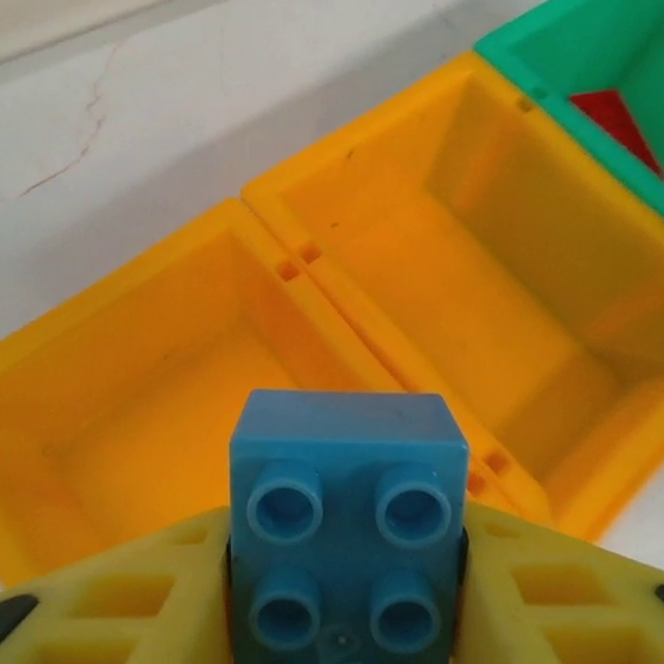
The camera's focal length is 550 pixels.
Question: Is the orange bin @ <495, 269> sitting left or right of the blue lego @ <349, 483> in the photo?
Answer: Right

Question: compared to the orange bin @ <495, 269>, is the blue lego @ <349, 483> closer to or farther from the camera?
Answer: Closer

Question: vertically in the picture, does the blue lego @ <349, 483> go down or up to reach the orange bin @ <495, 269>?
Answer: Up

